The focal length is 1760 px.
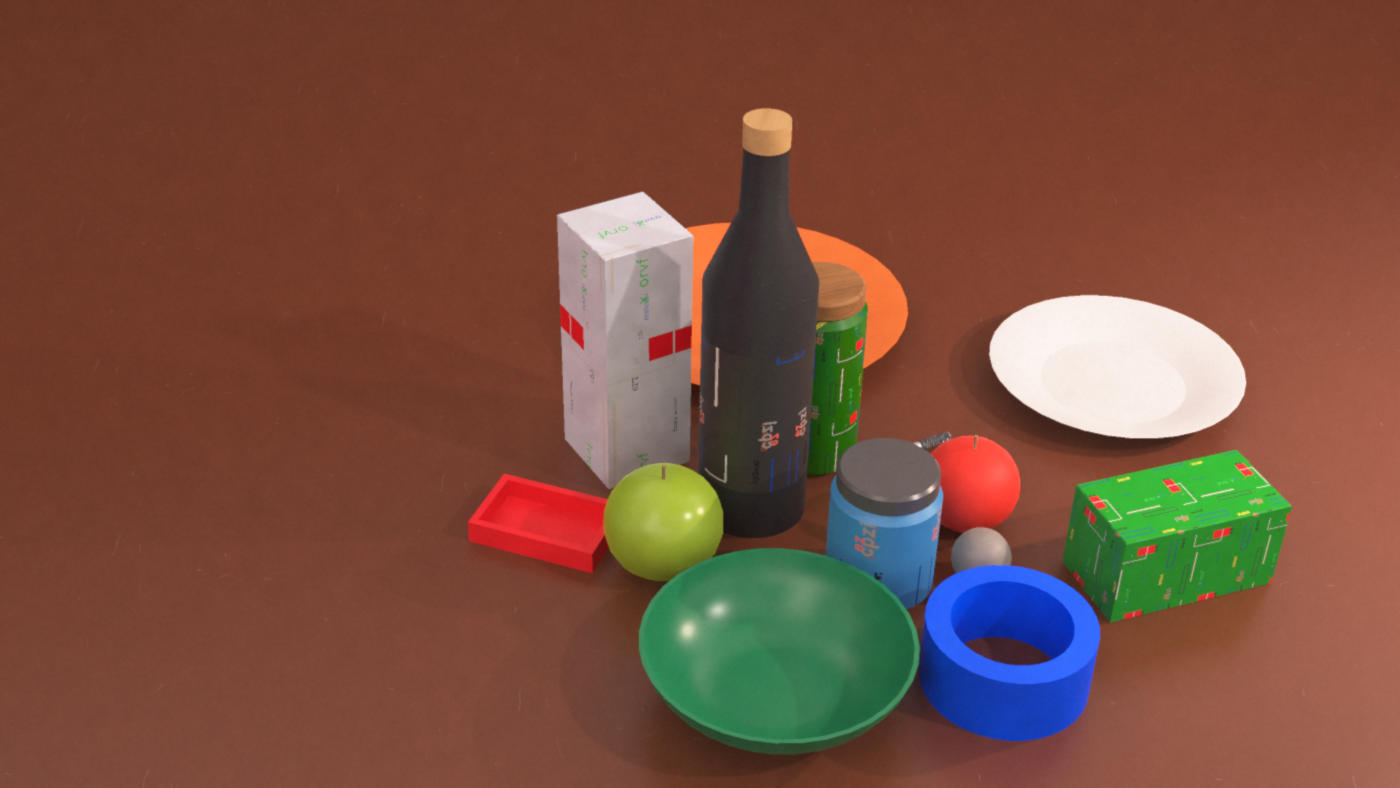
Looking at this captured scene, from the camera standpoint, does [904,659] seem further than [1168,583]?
No

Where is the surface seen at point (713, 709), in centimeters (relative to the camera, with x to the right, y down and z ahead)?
(0.8, 19.3, 107.8)

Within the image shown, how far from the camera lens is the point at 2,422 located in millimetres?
1312

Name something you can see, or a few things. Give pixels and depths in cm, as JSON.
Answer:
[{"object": "bowl", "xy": [778, 650], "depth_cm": 112.2}, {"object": "bottle", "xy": [759, 346], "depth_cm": 112.5}]

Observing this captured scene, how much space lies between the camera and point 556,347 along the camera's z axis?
140.6 centimetres

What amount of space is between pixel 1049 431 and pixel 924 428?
9.4 cm

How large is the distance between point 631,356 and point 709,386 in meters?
0.069

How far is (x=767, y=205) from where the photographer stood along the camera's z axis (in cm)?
109.1

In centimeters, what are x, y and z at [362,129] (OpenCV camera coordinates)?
(-32.8, -25.7, 170.9)

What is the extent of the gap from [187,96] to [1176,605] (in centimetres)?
111.0

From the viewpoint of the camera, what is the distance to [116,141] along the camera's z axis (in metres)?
1.680

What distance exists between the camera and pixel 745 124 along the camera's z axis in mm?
1070

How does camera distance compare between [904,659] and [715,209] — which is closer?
[904,659]

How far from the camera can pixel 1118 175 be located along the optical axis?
1.658 m

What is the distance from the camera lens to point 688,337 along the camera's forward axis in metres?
1.222

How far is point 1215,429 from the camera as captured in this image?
1.331m

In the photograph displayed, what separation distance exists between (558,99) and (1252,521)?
0.887 metres
